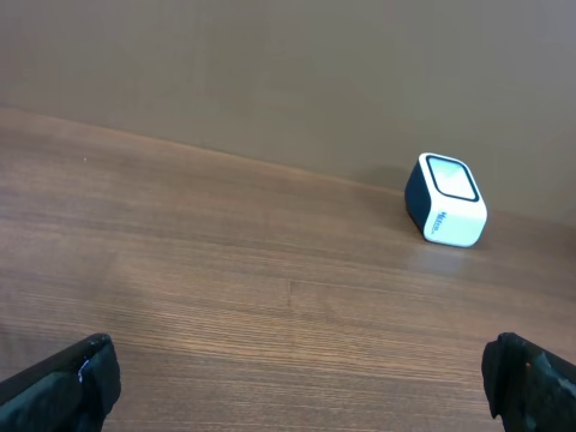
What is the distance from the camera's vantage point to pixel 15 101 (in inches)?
22.53

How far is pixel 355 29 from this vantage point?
1.747 feet

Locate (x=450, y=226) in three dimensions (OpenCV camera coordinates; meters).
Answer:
(0.221, 0.014, 0.518)

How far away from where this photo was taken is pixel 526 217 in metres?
0.703

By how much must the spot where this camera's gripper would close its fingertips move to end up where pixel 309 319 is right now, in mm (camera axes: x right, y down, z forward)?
(16, 60, 256)

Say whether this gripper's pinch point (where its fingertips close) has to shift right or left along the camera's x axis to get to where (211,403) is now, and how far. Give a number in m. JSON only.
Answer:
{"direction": "left", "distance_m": 0.055}

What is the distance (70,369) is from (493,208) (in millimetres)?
749

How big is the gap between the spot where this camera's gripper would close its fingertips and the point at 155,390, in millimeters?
208

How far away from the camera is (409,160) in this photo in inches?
25.23

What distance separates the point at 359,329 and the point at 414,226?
0.843 feet

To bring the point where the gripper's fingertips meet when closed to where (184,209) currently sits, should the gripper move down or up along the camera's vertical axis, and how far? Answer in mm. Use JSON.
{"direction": "up", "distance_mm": 42}

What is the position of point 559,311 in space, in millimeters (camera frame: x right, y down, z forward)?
(337, 118, 463)

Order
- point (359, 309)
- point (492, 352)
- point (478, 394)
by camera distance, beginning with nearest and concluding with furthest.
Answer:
point (492, 352), point (478, 394), point (359, 309)

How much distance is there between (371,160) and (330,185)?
0.287 feet

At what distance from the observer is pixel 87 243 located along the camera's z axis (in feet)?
1.211

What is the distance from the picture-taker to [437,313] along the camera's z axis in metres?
0.402

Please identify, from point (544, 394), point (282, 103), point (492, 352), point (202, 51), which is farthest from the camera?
point (282, 103)

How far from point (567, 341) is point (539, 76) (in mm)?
393

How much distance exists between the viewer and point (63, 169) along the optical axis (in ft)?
1.538

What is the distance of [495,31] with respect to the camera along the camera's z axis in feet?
1.762

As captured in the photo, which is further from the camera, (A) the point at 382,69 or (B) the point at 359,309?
(A) the point at 382,69

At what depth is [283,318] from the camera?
1.134 ft

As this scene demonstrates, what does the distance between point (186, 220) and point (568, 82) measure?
0.603 metres

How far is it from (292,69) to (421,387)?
0.441 m

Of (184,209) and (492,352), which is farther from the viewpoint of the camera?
(184,209)

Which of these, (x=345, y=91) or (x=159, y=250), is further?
(x=345, y=91)

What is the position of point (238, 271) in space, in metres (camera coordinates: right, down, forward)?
(-0.048, 0.055, 0.386)
